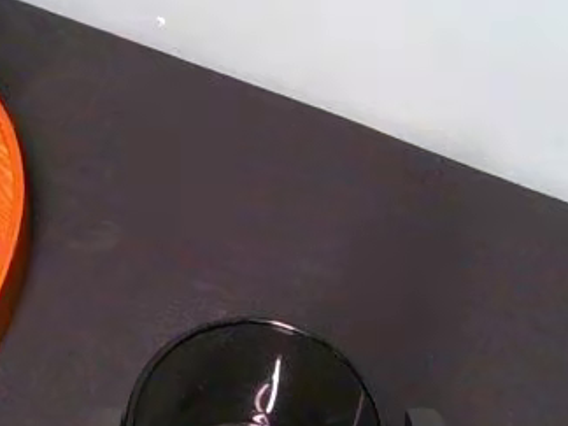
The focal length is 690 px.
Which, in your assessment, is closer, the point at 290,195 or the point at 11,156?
the point at 11,156

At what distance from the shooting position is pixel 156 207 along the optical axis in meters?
0.300

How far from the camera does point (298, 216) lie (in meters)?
0.307

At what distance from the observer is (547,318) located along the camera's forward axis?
0.923ft

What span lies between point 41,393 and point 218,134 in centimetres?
15.8

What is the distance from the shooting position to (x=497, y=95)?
0.329m

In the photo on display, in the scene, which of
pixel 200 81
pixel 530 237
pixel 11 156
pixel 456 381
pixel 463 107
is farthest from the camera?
pixel 200 81

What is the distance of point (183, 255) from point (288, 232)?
0.047 metres

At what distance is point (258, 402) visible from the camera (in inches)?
8.22

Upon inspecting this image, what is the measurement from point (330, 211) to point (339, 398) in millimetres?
128

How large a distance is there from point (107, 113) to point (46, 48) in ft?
0.233

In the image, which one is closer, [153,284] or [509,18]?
[153,284]

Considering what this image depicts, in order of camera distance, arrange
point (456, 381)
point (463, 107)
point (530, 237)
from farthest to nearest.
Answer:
point (463, 107), point (530, 237), point (456, 381)

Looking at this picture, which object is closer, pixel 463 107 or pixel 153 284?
pixel 153 284

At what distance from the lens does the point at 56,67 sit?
1.207ft

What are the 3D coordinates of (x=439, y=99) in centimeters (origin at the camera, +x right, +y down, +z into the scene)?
(7.5, -5.6, 34.3)

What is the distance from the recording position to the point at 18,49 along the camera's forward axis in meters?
0.377

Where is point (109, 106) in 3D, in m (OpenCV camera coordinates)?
(-0.089, -0.055, 0.348)

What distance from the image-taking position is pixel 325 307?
27.2cm

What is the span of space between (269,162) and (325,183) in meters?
0.029

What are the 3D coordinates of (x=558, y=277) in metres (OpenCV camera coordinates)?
(0.115, 0.028, 0.298)

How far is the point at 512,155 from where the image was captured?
344 mm

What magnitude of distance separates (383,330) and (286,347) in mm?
77
